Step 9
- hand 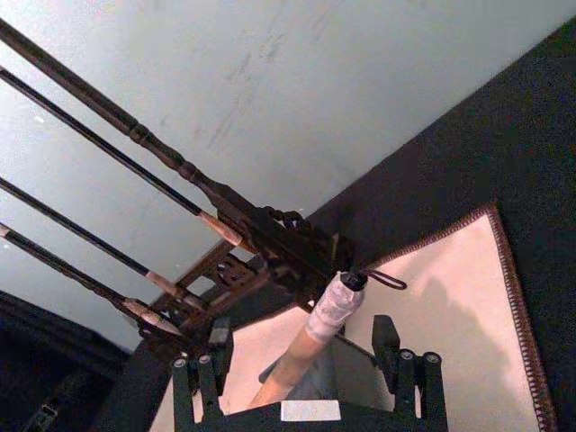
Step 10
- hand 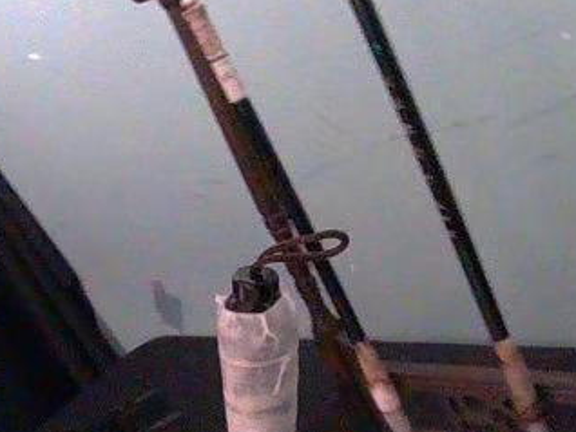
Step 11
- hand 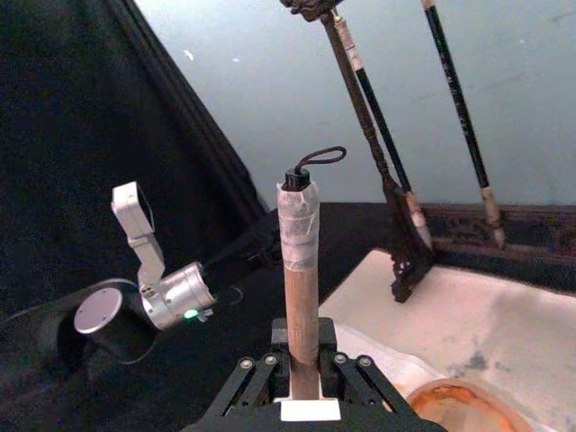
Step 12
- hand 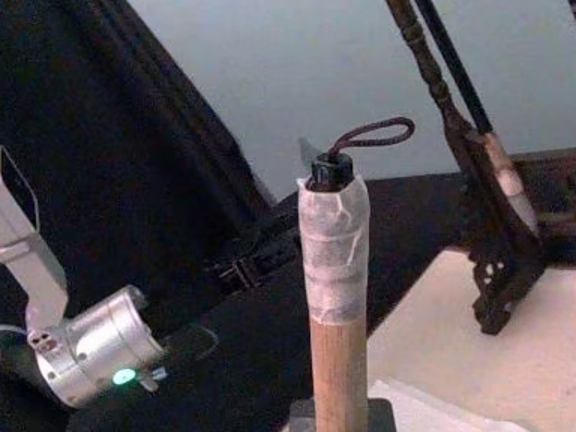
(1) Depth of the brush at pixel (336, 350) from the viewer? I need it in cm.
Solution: Around 12.5 centimeters
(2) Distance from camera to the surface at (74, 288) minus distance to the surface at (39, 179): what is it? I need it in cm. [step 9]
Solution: Around 25.3 centimeters
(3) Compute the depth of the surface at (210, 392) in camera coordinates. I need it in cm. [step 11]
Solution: Around 46.7 centimeters
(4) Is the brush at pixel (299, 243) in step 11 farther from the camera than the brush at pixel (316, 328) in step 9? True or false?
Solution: False
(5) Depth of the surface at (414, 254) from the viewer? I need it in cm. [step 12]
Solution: Around 55.9 centimeters
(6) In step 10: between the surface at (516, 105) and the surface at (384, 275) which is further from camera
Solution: The surface at (384, 275)
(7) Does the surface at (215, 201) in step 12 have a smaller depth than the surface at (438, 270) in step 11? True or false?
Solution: False
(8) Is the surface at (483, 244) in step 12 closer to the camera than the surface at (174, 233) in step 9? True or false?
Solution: True
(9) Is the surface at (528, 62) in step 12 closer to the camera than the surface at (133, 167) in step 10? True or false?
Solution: True
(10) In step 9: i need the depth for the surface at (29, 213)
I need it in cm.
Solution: Around 65.4 centimeters
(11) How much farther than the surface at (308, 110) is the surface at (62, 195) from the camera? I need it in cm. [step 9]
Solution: Around 20.7 centimeters
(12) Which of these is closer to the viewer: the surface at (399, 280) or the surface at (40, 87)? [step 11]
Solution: The surface at (399, 280)
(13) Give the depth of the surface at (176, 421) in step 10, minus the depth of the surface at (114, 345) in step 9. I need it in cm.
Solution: -63.2 centimeters
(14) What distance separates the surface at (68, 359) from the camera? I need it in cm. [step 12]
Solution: Around 38.9 centimeters
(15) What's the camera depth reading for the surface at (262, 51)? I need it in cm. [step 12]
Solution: Around 80.1 centimeters
